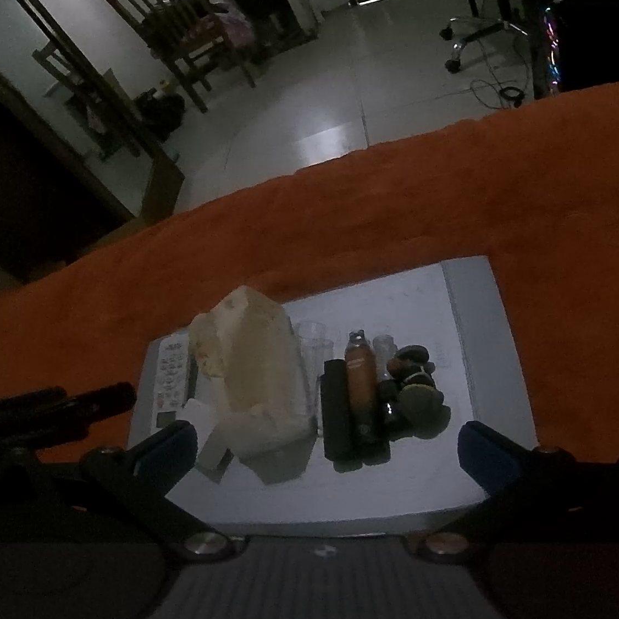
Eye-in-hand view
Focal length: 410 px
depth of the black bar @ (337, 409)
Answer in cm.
34.6 centimeters

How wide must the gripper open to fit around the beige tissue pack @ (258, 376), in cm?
8.8 centimeters

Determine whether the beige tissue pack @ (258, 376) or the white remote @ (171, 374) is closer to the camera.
the beige tissue pack

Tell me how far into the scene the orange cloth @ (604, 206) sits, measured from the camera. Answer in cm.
34.8 centimeters

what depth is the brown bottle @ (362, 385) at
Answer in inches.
13.7 inches

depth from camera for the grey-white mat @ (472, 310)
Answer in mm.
365 millimeters

